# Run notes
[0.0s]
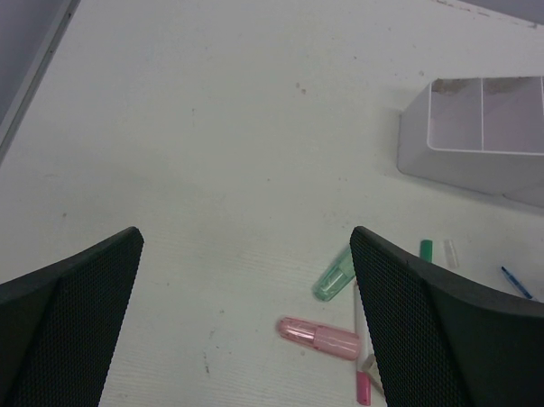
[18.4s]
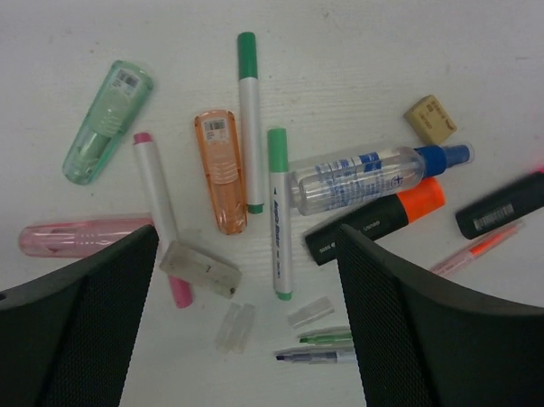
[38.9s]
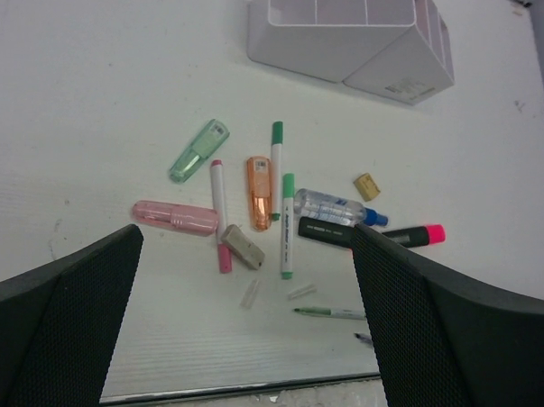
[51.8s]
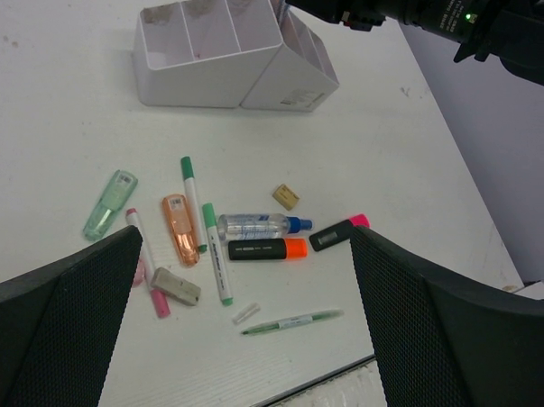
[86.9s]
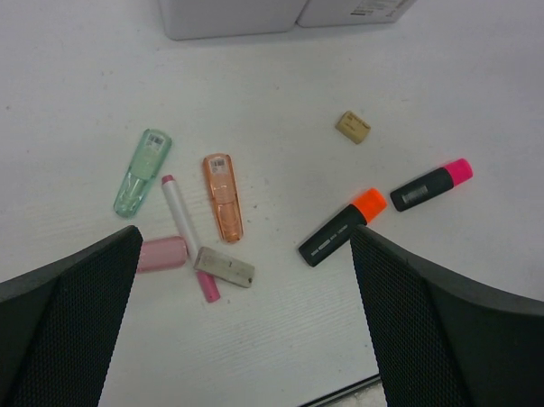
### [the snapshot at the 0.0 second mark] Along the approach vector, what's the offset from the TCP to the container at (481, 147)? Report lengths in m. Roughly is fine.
0.19 m.

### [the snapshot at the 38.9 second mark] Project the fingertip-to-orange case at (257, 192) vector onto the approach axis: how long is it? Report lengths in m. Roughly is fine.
0.18 m.

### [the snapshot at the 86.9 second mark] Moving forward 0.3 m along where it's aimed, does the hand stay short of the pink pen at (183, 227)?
No.

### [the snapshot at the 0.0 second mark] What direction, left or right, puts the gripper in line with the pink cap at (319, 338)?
Right.

